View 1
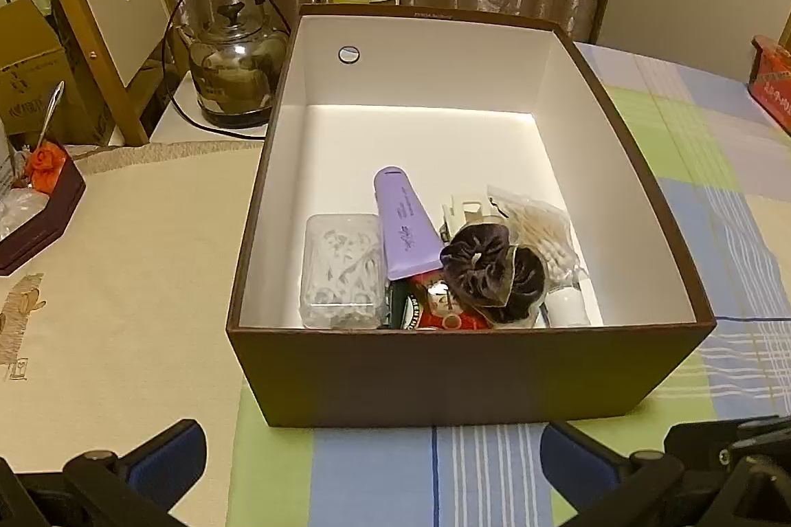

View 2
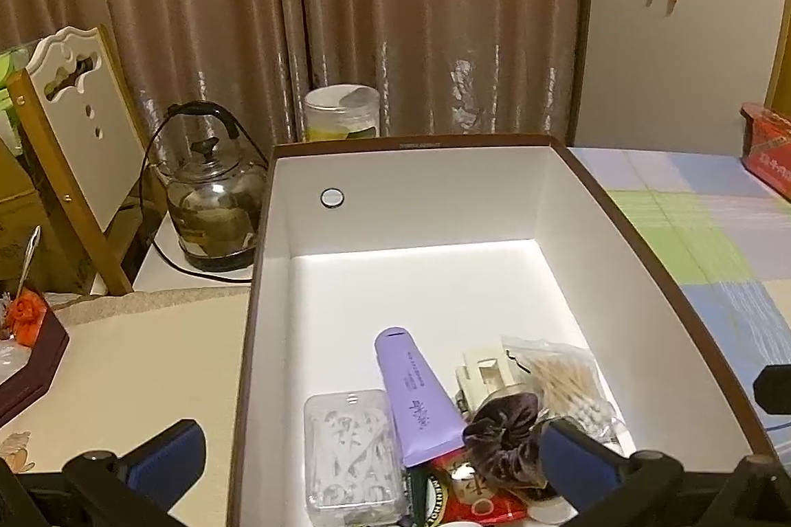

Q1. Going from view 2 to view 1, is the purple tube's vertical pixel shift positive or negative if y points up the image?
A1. positive

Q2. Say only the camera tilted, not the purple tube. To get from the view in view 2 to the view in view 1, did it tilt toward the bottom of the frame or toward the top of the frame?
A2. toward the bottom of the frame

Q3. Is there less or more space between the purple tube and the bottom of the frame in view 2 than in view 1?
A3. less

